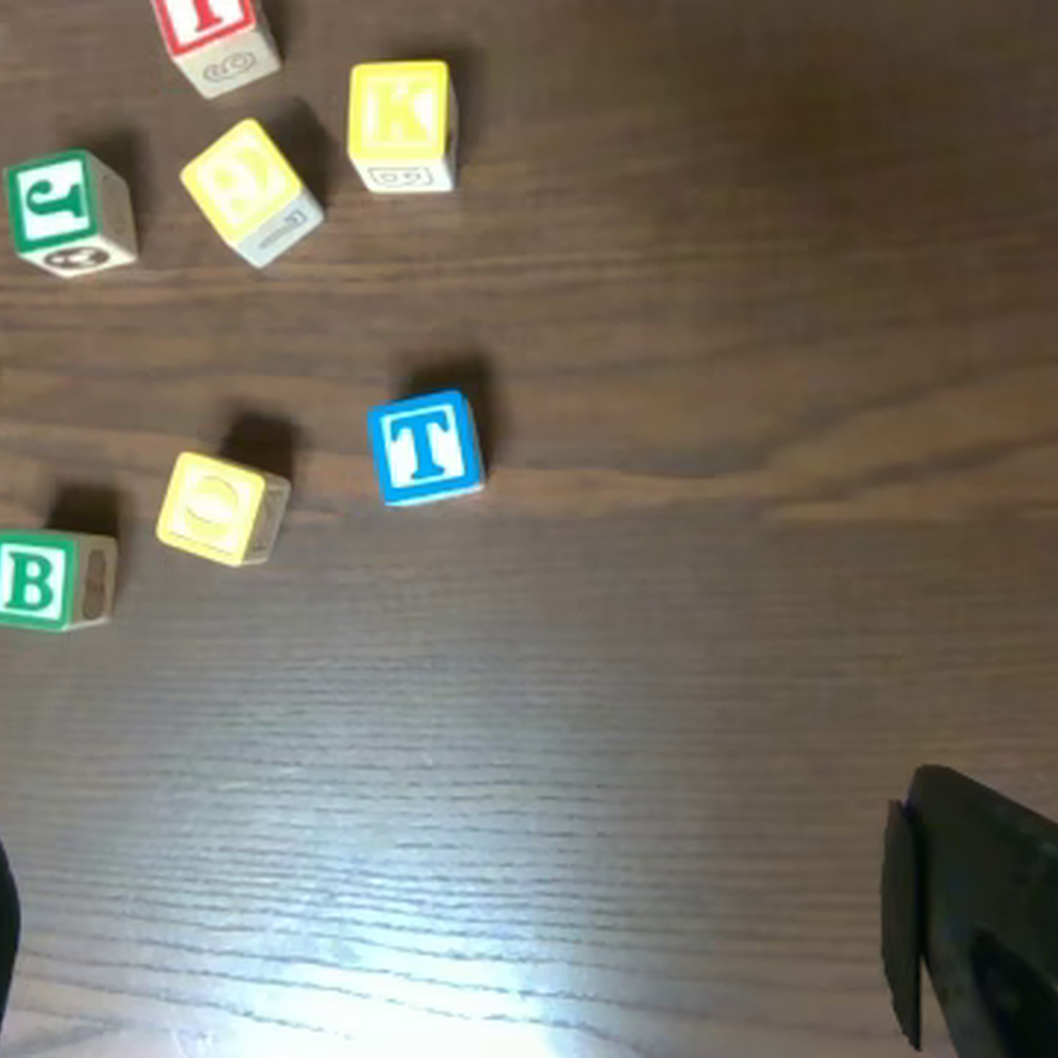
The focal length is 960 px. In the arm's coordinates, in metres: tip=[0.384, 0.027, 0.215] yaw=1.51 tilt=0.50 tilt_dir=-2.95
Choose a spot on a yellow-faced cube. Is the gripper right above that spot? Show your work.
Yellow-faced cube: at (227, 501)
Going straight down, the gripper lands at: (517, 664)
Offset right in the picture ≈ -0.089 m
Offset up in the picture ≈ 0.053 m
Picture right, in the arm's axes = (cos(yaw), sin(yaw)) = (cos(1.51), sin(1.51)) = (0.061, 0.998)
Picture up, in the arm's axes = (-sin(yaw), cos(yaw)) = (-0.998, 0.061)
Move = offset right * picture right + offset up * picture up = -0.089 * (0.061, 0.998) + 0.053 * (-0.998, 0.061) = (-0.058, -0.086) m
Target = tip + move = (0.384, 0.027) + (-0.058, -0.086) = (0.326, -0.059) m
Length of the move = sqrt((-0.058)^2 + (-0.086)^2) = 0.104 m
Lined up (within 0.02 m)? 0.104 >= 0.02, so no
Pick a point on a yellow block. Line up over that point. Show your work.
Yellow block: at (239, 177)
Going straight down, the gripper lands at: (517, 664)
Offset right in the picture ≈ -0.086 m
Offset up in the picture ≈ 0.154 m
Picture right, in the arm's axes = (cos(yaw), sin(yaw)) = (cos(1.51), sin(1.51)) = (0.061, 0.998)
Picture up, in the arm's axes = (-sin(yaw), cos(yaw)) = (-0.998, 0.061)
Move = offset right * picture right + offset up * picture up = -0.086 * (0.061, 0.998) + 0.154 * (-0.998, 0.061) = (-0.159, -0.076) m
Target = tip + move = (0.384, 0.027) + (-0.159, -0.076) = (0.225, -0.049) m
Length of the move = sqrt((-0.159)^2 + (-0.076)^2) = 0.176 m
Lined up before the move (within 0.02 m)? 0.176 >= 0.02, so no
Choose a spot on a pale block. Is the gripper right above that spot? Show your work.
Pale block: at (69, 195)
Going straight down, the gripper lands at: (517, 664)
Offset right in the picture ≈ -0.143 m
Offset up in the picture ≈ 0.152 m
Picture right, in the arm's axes = (cos(yaw), sin(yaw)) = (cos(1.51), sin(1.51)) = (0.061, 0.998)
Picture up, in the arm's axes = (-sin(yaw), cos(yaw)) = (-0.998, 0.061)
Move = offset right * picture right + offset up * picture up = -0.143 * (0.061, 0.998) + 0.152 * (-0.998, 0.061) = (-0.160, -0.133) m
Target = tip + move = (0.384, 0.027) + (-0.160, -0.133) = (0.224, -0.106) m
Length of the move = sqrt((-0.160)^2 + (-0.133)^2) = 0.208 m
Lined up (within 0.02 m)? 0.208 >= 0.02, so no
